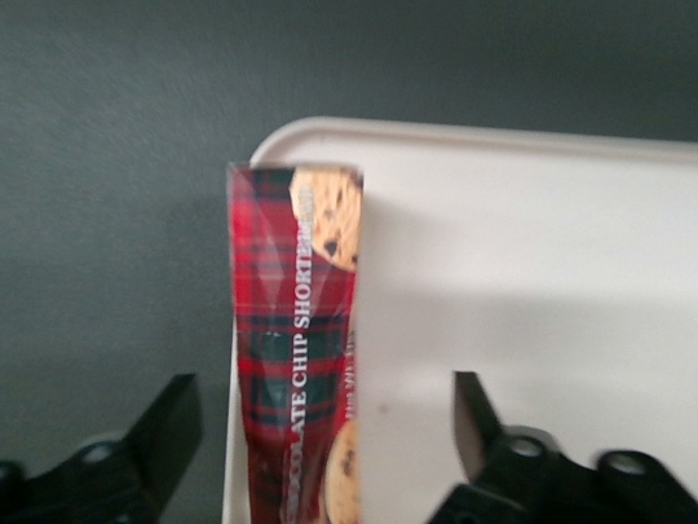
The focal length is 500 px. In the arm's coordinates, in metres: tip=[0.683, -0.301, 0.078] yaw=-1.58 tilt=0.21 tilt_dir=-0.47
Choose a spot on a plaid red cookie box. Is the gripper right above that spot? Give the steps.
Plaid red cookie box: at (292, 331)
Spot straight below the gripper: (321, 380)
Gap right in the image ≈ -0.008 m
Gap up in the image ≈ 0.022 m
Image right, in the arm's axes = (cos(yaw), sin(yaw)) = (cos(-1.58), sin(-1.58)) = (-0.009, -1.000)
Image up, in the arm's axes = (-sin(yaw), cos(yaw)) = (1.000, -0.009)
Move = gap right × image right + gap up × image up = -0.008 × (-0.009, -1.000) + 0.022 × (1.000, -0.009) = (0.022, 0.008) m
New position = tip + move = (0.683, -0.301) + (0.022, 0.008) = (0.705, -0.293) m
Distance to move = √(0.022² + 0.008²) = 0.023 m
Lined up (within 0.02 m)? 0.023 ≥ 0.02, so no
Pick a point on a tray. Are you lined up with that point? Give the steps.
Tray: at (564, 267)
Spot straight below the gripper: (321, 380)
Gap right in the image ≈ 0.121 m
Gap up in the image ≈ 0.030 m
Image right, in the arm's axes = (cos(yaw), sin(yaw)) = (cos(-1.58), sin(-1.58)) = (-0.009, -1.000)
Image up, in the arm's axes = (-sin(yaw), cos(yaw)) = (1.000, -0.009)
Move = gap right × image right + gap up × image up = 0.121 × (-0.009, -1.000) + 0.030 × (1.000, -0.009) = (0.029, -0.121) m
New position = tip + move = (0.683, -0.301) + (0.029, -0.121) = (0.712, -0.422) m
Distance to move = √(0.029² + (-0.121)²) = 0.124 m
Lined up (within 0.02 m)? 0.124 ≥ 0.02, so no
